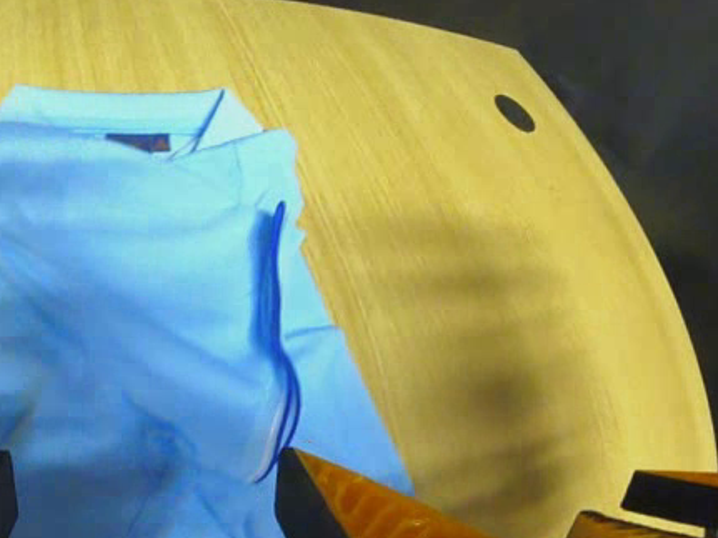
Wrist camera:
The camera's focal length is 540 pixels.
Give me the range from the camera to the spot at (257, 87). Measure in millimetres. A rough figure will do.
388 mm.
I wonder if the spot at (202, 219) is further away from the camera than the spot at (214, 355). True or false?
True.
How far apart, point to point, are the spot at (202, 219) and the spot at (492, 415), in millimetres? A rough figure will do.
227 mm.
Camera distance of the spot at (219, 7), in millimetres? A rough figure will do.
428 mm.
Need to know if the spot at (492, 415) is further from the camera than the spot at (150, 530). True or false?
True.
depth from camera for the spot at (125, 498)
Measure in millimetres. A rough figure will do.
190 mm.
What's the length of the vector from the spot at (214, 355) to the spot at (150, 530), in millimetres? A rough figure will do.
97 mm.
